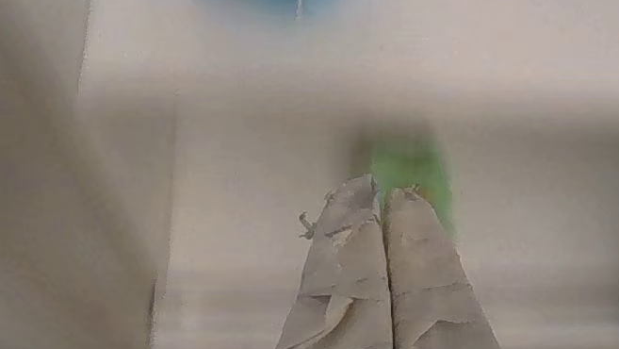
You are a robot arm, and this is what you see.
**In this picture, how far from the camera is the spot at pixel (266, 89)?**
Approximately 39.8 cm

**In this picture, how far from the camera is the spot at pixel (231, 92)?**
Approximately 39.4 cm

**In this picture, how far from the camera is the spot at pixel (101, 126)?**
Approximately 40.5 cm

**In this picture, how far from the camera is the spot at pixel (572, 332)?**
Approximately 79.9 cm

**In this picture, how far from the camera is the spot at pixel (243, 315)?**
Approximately 73.6 cm

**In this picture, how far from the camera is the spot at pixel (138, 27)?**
Approximately 41.0 cm

